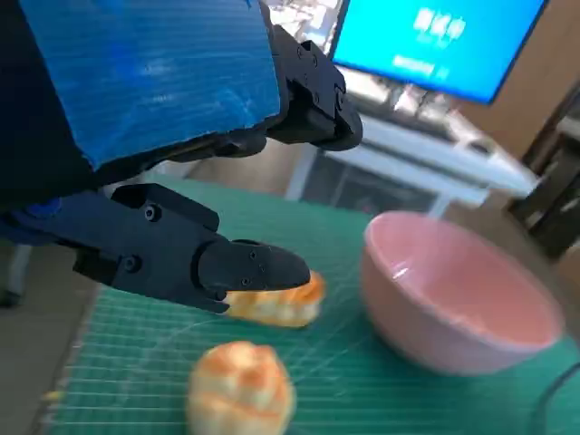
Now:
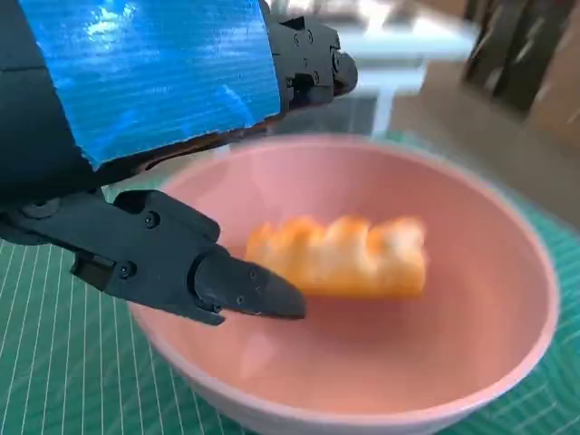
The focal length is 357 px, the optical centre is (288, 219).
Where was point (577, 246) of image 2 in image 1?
[572, 350]
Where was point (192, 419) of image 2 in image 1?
[346, 341]
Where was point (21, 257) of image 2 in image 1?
[234, 222]
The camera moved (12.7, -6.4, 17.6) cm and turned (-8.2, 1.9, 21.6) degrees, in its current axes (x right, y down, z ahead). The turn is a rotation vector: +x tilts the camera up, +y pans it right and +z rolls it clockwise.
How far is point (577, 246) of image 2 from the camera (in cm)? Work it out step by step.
In image 1: (572, 350)
Lens distortion: small
With the camera's turn undone = (572, 350) rotated by (8.2, -1.9, -21.6) degrees = (566, 189)
Parallax in y = 189 - 246 = -57 px
Pixels from centre = 189 - 219 = -30 px
Depth = (focal length * move down - pixels from centre * move ahead) / parallax = (357 * (-6.4) - (-30) * 17.6) / (-57) = (-2284.8 - (-528)) / (-57) = -1756.8 / (-57) = 30.8 cm
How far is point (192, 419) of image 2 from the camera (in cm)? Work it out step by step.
In image 1: (346, 341)
Lens distortion: small
With the camera's turn undone = (346, 341) rotated by (8.2, -1.9, -21.6) degrees = (362, 261)
Parallax in x = 362 - 192 = 170 px
Pixels from centre = 362 - 288 = 74 px
Depth = (focal length * move right - pixels from centre * move ahead) / parallax = (357 * 12.7 - 74 * 17.6) / 170 = (4533.9 - 1302.4) / 170 = 3231.5 / 170 = 19.0 cm
